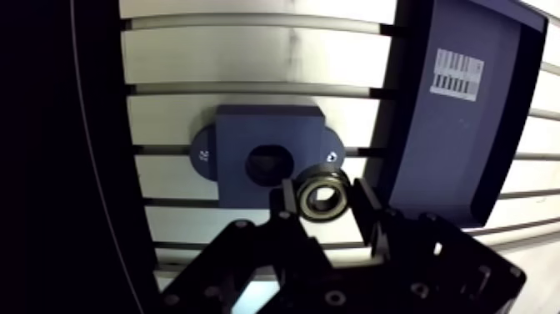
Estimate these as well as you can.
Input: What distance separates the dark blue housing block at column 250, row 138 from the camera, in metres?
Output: about 0.217 metres
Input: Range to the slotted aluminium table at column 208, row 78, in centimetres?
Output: about 22.1 centimetres
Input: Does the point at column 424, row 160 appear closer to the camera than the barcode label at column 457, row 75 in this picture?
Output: no
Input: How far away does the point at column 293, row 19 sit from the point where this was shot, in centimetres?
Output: about 21.1 centimetres
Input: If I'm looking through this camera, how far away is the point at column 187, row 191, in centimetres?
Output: about 26.2 centimetres
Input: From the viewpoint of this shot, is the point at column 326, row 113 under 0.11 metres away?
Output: no
